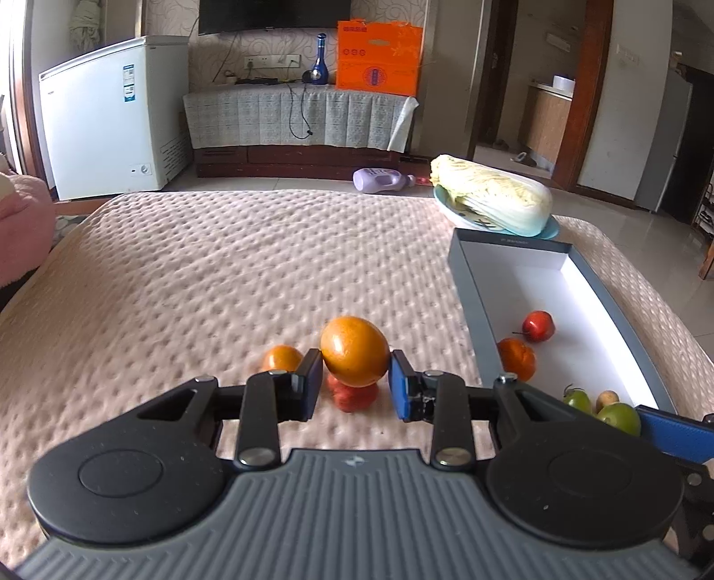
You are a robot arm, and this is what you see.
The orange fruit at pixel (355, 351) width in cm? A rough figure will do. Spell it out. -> three centimetres
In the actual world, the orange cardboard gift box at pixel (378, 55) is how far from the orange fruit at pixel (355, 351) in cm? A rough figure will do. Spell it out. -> one hundred sixty-six centimetres
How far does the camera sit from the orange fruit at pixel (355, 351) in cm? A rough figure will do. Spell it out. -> fourteen centimetres
